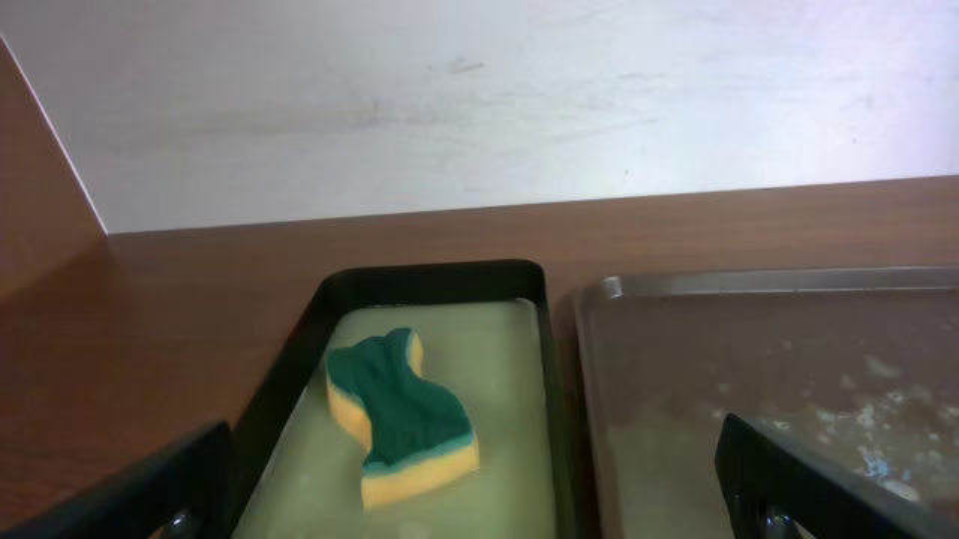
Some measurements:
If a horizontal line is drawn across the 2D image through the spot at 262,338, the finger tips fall below it.
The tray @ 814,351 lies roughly 34.6 centimeters from the fingertips.
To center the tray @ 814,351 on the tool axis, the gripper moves 23.8 centimeters to the right and 13.1 centimeters down.
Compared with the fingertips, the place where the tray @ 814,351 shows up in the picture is higher.
